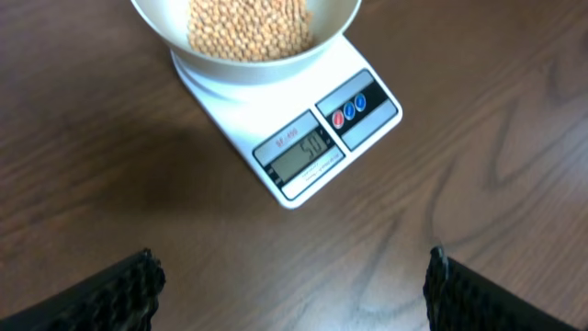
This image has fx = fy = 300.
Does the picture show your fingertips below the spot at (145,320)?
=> no
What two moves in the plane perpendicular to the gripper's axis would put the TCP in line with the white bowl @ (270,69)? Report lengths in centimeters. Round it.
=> left by 2 cm, then up by 4 cm
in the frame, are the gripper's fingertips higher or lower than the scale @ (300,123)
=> lower
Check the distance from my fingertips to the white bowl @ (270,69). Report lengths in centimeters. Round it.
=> 14 cm
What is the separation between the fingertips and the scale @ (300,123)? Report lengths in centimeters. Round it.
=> 19 cm
